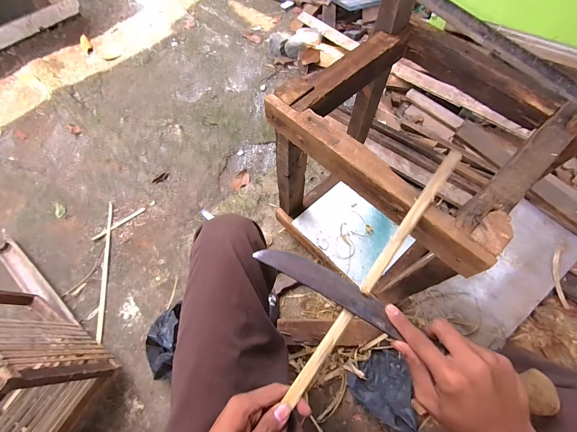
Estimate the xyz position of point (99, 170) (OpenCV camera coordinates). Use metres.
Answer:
(-0.748, -0.181, 1.144)

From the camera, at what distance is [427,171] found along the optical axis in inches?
39.60

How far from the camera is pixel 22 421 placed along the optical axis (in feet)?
2.007

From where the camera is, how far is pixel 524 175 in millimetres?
395

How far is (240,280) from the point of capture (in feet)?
1.407

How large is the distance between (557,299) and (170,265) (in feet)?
3.801

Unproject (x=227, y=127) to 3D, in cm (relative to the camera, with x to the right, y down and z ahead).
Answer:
(-26.1, -37.9, 123.1)

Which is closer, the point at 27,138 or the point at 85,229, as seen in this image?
the point at 85,229

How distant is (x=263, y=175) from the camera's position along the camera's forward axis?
1.107 metres

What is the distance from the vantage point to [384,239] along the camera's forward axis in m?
0.824

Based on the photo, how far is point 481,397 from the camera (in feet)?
0.871

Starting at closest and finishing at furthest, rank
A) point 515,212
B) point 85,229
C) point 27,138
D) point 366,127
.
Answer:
1. point 366,127
2. point 515,212
3. point 85,229
4. point 27,138

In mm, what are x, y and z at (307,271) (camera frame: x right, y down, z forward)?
(23, 68, 353)

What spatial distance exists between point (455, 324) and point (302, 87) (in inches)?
30.18

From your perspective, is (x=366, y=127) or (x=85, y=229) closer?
(x=366, y=127)

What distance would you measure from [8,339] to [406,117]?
4.443 feet

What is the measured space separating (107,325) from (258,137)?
843mm

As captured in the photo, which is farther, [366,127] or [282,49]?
[282,49]

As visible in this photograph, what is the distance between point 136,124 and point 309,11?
103.7cm

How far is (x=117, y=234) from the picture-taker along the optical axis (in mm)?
1002

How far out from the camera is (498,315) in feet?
2.635

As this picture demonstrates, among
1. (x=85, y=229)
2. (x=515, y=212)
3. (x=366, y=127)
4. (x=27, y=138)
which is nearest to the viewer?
(x=366, y=127)

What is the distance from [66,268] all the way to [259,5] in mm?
1588
